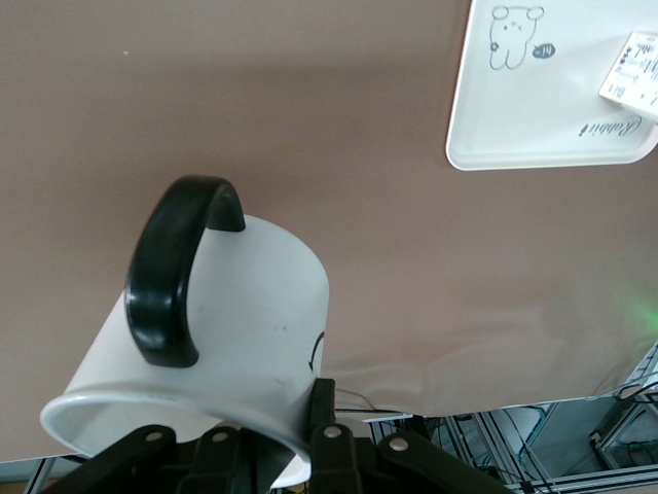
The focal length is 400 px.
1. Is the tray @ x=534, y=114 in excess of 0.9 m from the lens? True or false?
false
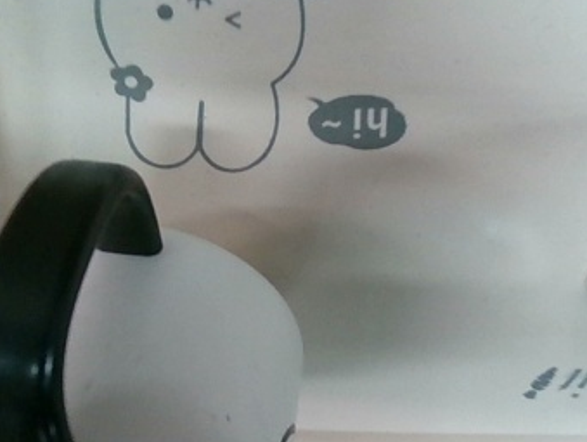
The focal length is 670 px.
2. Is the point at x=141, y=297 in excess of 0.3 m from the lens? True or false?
false
